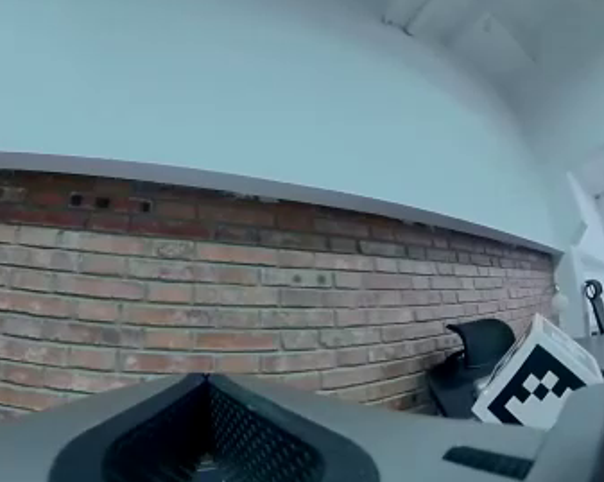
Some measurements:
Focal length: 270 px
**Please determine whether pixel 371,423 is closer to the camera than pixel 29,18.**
yes

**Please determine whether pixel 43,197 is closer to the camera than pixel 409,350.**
yes

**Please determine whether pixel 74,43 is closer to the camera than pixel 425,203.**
yes

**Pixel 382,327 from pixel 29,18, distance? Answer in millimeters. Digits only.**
1717

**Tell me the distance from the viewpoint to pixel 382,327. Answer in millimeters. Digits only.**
964

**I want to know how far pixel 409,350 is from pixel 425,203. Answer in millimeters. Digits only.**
547

